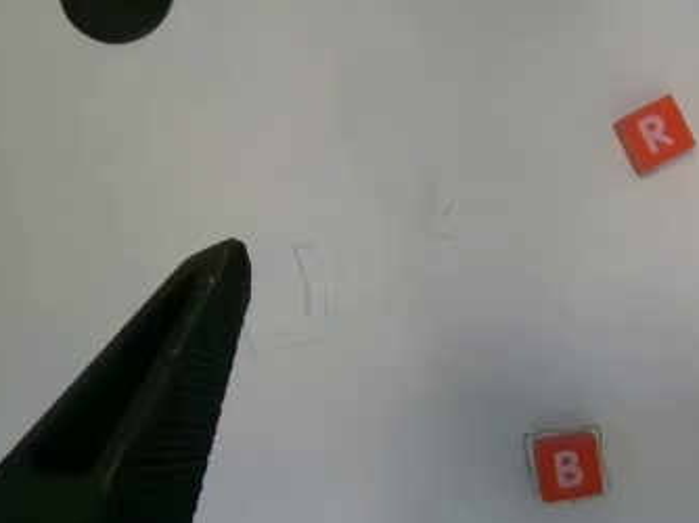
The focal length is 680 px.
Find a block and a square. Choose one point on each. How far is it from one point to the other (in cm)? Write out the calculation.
Block: pixel (656, 137), depth ≈ 33.6 cm
Square: pixel (564, 450), depth ≈ 33.1 cm
Gap in the image plane ≈ 16.2 cm
Depth gap = 33.6 - 33.1 = 0.5 cm
Total distance = sqrt(gap in the image plane^2 + depth gap^2) = sqrt(16.2^2 + 0.5^2) = 16.2 cm
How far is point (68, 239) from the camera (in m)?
0.341
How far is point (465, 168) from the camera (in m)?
0.348
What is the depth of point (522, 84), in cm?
35.0
